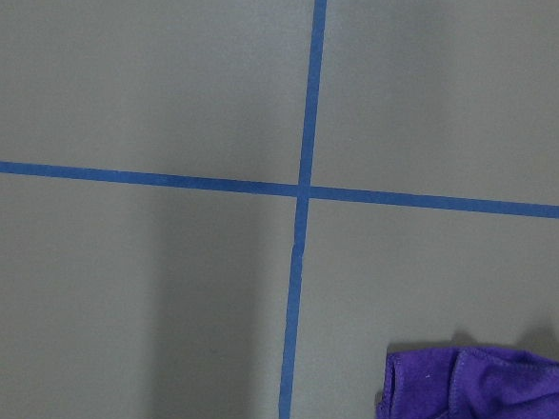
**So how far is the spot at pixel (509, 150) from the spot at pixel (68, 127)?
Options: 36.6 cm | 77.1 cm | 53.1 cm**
36.6 cm

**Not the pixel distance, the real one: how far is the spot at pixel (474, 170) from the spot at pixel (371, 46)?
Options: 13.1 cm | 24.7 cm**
13.1 cm

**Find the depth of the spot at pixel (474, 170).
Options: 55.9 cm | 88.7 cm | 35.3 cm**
35.3 cm

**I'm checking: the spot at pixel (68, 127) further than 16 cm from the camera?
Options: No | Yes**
Yes

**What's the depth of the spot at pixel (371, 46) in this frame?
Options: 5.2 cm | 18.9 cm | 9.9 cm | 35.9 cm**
35.9 cm

